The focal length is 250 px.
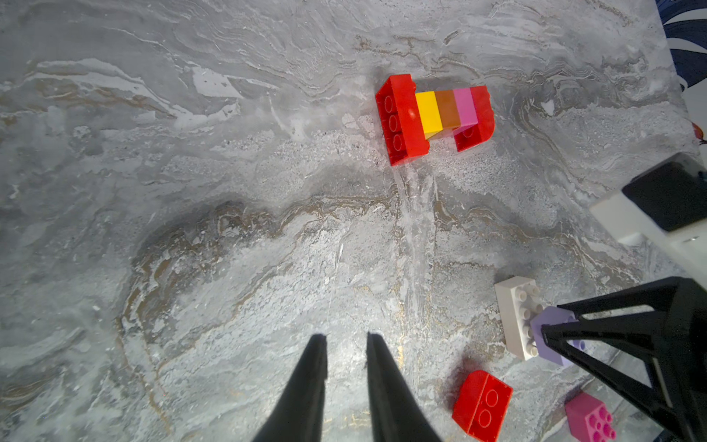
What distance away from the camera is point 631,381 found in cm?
18.1

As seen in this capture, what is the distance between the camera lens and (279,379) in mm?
186

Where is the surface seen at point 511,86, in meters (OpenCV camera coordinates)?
(0.182, -0.129, 0.275)

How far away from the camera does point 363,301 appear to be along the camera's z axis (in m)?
0.208

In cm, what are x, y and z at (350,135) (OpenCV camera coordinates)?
(0.2, -6.1, 21.6)

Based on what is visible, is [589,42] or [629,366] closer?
[629,366]

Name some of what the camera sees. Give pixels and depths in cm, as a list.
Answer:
- white brick [514,318]: 23.5 cm
- lilac brick [539,320]: 22.7 cm
- pink brick [587,417]: 24.6 cm

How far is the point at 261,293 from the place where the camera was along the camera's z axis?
186 millimetres

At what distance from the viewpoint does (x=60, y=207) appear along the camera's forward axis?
0.156m

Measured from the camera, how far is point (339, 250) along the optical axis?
8.10 inches

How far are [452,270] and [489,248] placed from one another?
0.049 meters

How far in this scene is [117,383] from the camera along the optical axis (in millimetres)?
158

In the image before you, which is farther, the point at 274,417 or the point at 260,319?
the point at 260,319

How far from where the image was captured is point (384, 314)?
21.3 centimetres

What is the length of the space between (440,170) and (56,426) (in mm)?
322

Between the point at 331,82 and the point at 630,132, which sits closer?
the point at 331,82

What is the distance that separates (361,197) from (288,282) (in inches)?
3.49

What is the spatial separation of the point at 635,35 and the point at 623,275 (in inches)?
12.65
